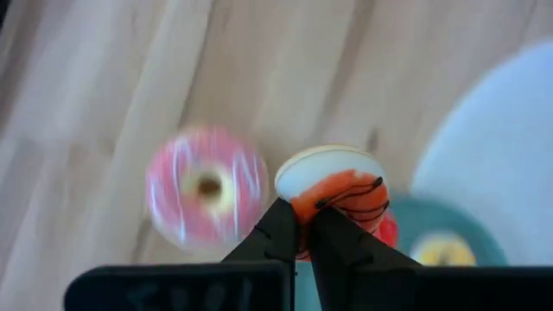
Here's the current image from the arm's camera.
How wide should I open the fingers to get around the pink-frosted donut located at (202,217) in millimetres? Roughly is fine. Width-wise, the pink-frosted donut located at (202,217) comes in at 84 mm.
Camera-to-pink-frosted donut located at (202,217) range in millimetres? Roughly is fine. Seen from the camera, the pink-frosted donut located at (202,217) lies at a depth of 189 mm.
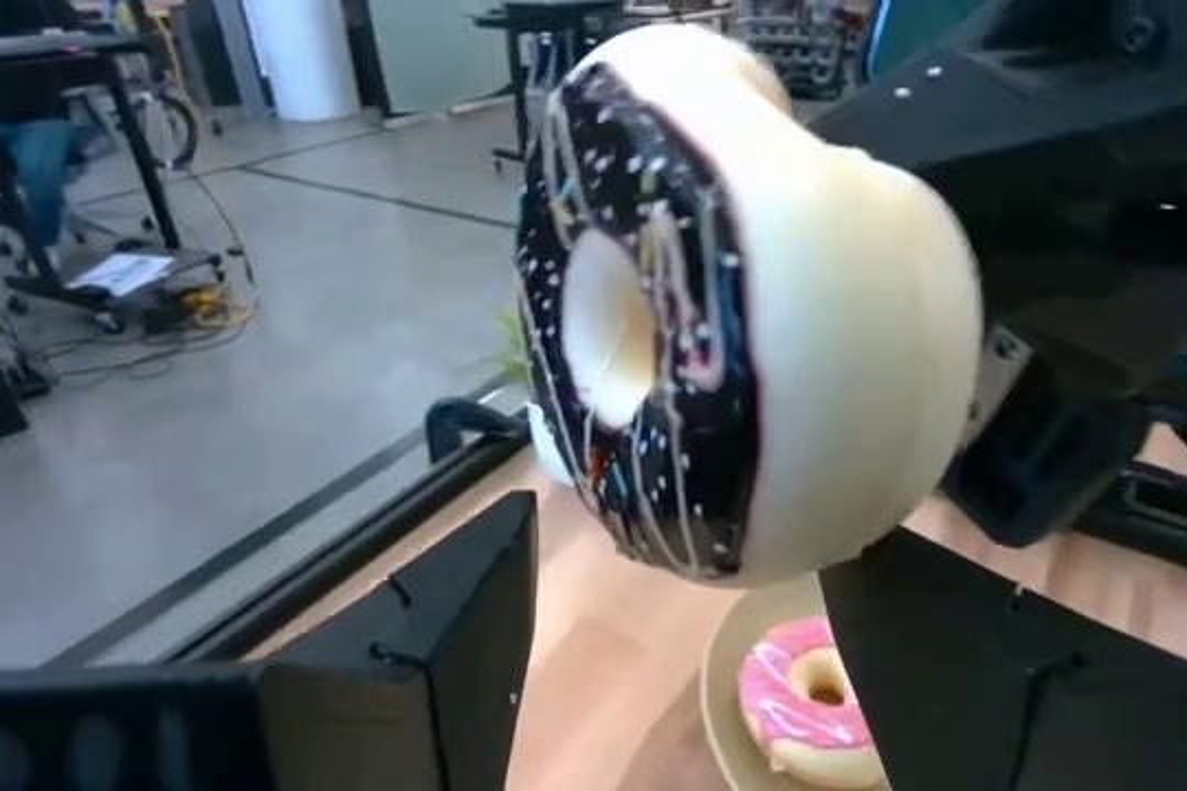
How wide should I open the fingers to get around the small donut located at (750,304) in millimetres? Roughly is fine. Width-wise, the small donut located at (750,304) comes in at 66 mm.
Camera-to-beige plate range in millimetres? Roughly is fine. Seen from the camera, the beige plate lies at a depth of 389 mm.
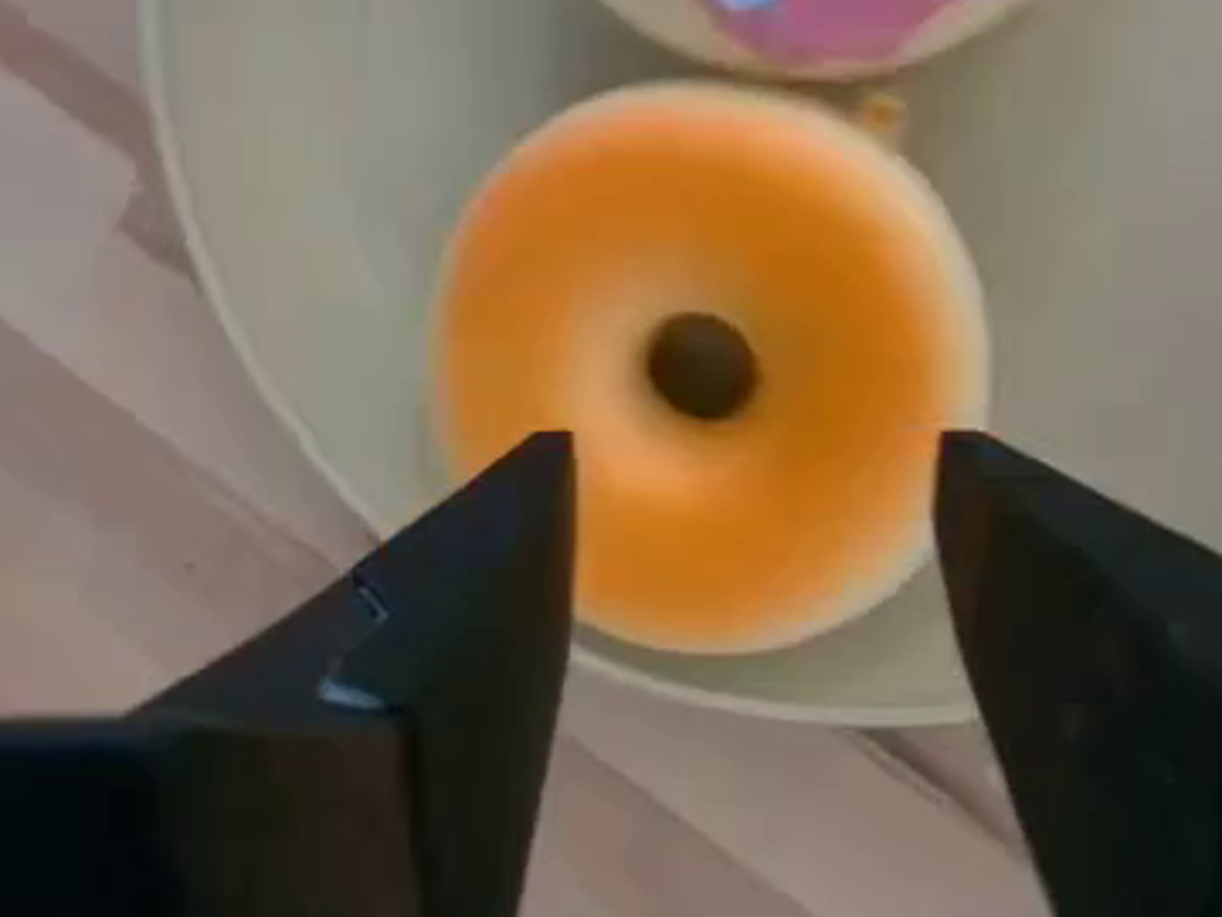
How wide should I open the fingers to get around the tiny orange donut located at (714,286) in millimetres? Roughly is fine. Width-wise, the tiny orange donut located at (714,286) comes in at 75 mm.
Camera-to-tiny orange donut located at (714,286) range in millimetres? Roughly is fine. Seen from the camera, the tiny orange donut located at (714,286) lies at a depth of 147 mm.
